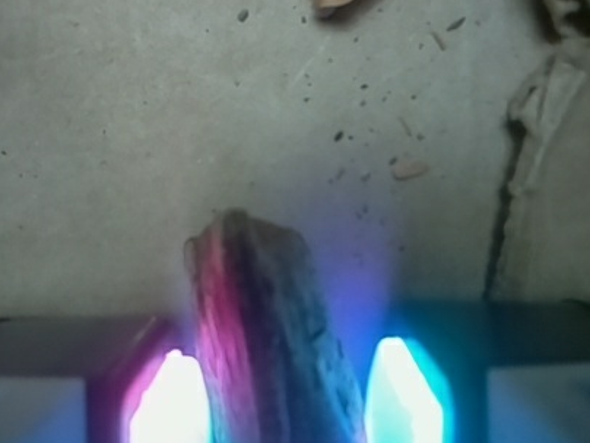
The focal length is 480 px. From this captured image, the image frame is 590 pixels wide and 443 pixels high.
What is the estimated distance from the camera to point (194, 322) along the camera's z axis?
62 millimetres

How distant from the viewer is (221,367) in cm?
6.3

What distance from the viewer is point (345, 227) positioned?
0.061 metres

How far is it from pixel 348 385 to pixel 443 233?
0.023 m

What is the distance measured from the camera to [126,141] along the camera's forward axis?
58 mm

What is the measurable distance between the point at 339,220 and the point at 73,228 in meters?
0.033

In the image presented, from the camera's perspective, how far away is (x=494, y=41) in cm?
5.8

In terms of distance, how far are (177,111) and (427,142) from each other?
31mm

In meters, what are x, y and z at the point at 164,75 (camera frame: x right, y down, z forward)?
(-0.016, -0.018, 0.057)

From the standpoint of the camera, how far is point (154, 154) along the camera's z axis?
0.058 m

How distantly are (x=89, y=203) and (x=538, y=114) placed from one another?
0.186 feet

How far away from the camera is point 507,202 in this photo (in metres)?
0.061

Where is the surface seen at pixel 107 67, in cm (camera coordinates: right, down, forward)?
(-2.3, -1.9, 5.6)

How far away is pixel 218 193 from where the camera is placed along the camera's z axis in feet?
0.195

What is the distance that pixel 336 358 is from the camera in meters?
0.063

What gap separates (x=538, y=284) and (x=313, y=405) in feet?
0.105

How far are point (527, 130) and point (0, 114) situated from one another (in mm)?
65

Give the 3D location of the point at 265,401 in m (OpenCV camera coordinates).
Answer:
(-0.004, 0.023, 0.062)
